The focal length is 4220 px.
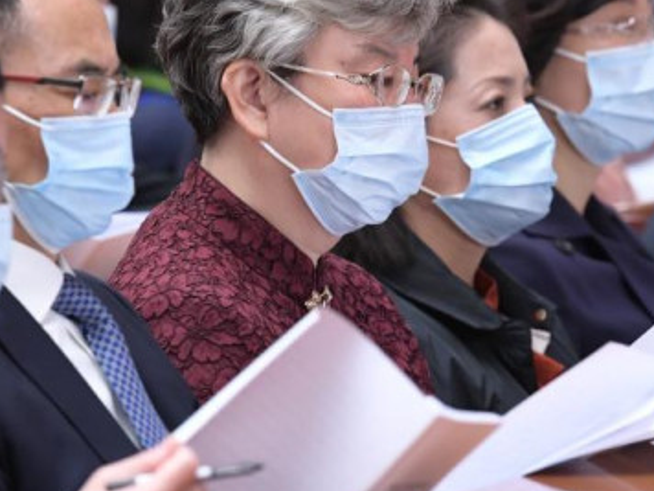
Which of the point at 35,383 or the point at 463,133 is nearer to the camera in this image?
the point at 35,383

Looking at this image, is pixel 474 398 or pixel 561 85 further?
pixel 561 85

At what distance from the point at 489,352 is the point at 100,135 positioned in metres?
1.35

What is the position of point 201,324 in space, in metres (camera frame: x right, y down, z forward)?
(-0.17, 0.11, 5.74)

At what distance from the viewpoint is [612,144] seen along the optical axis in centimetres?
819

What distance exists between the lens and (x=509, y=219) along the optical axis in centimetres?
713

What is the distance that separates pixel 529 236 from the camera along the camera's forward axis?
26.1 ft

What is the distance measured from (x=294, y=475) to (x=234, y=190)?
5.73 ft

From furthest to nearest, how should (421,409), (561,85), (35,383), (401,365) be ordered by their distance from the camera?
1. (561,85)
2. (401,365)
3. (35,383)
4. (421,409)

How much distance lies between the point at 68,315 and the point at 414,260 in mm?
1612

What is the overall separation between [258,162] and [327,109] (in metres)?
0.13

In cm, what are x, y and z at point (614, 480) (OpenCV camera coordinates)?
(35, 28, 509)

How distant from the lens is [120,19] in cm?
964

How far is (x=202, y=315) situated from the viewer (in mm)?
5737

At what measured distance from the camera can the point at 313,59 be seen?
19.9 feet

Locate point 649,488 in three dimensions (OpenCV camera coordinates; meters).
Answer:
(0.38, 0.29, 5.00)

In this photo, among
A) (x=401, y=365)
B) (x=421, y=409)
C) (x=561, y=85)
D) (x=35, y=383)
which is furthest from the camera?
(x=561, y=85)

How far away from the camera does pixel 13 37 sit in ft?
18.6

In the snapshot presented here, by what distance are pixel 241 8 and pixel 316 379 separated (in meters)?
1.82

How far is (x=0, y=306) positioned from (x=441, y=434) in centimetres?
92

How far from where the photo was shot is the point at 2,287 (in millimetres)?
5266

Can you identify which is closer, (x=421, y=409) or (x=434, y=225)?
(x=421, y=409)

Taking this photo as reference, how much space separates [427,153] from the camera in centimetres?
645
